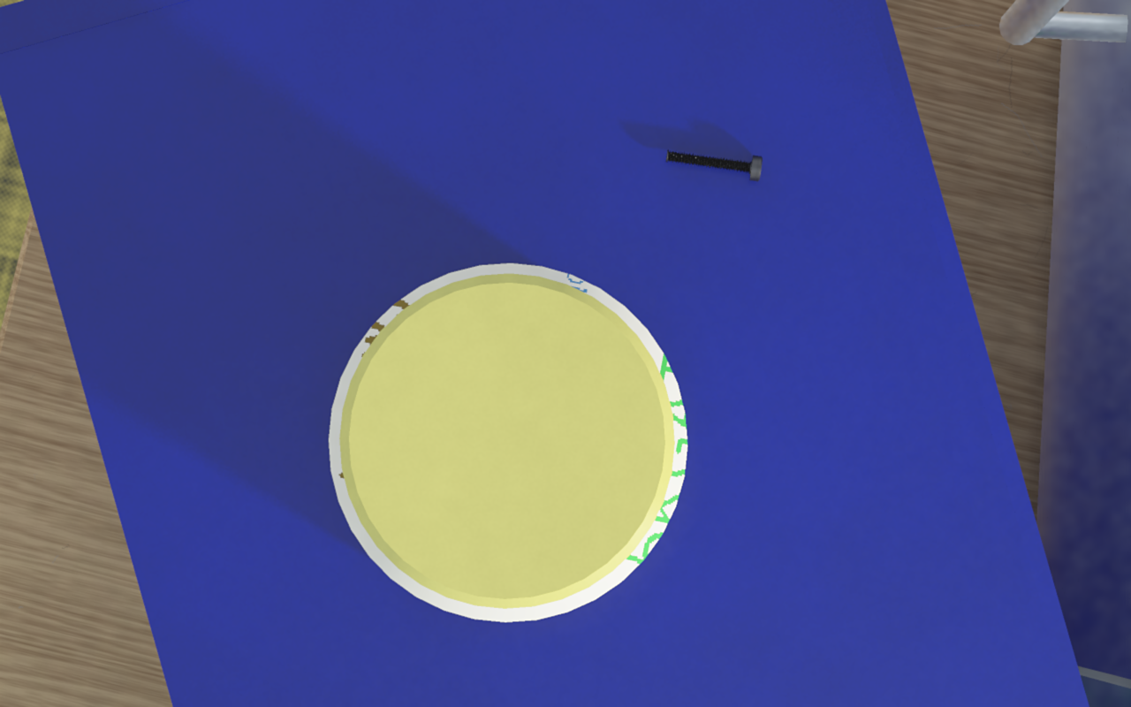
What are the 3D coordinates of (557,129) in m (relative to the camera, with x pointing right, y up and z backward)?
(-0.002, 0.050, -1.173)

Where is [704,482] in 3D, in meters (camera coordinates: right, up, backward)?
(0.031, -0.029, -1.170)

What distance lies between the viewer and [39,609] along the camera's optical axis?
170.3cm

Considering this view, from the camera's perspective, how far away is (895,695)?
3.834ft

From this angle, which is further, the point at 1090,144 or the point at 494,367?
the point at 1090,144

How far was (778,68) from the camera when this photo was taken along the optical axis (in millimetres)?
1173

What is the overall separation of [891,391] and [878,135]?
5.7 cm

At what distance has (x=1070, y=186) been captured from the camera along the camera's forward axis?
5.409ft

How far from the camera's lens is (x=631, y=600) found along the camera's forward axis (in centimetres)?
116.9

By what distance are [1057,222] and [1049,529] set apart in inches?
4.03

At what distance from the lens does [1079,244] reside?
160.9 centimetres

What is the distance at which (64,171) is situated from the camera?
1.17 m

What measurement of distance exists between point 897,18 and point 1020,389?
0.13m

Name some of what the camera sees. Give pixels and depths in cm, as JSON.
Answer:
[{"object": "bolt", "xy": [720, 163], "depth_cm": 116.9}]

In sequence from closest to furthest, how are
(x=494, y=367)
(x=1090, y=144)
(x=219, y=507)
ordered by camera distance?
(x=494, y=367) → (x=219, y=507) → (x=1090, y=144)

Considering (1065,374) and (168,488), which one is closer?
(168,488)

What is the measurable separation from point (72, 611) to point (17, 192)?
76.3 centimetres

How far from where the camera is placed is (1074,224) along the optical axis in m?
1.63
